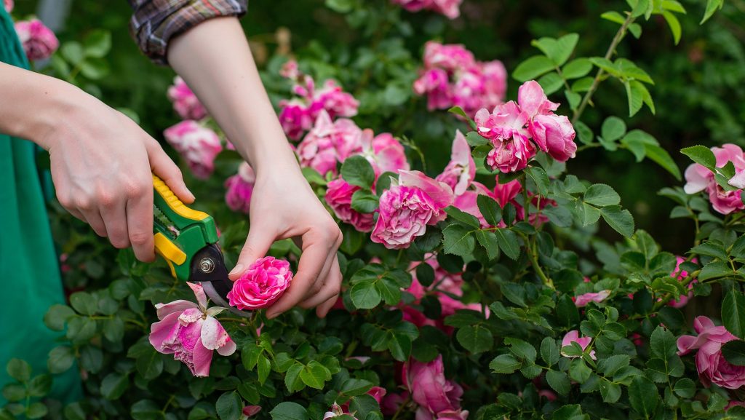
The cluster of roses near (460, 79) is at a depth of 1313 mm.
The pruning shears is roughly 50 mm across.
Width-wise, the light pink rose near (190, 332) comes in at 75 mm.
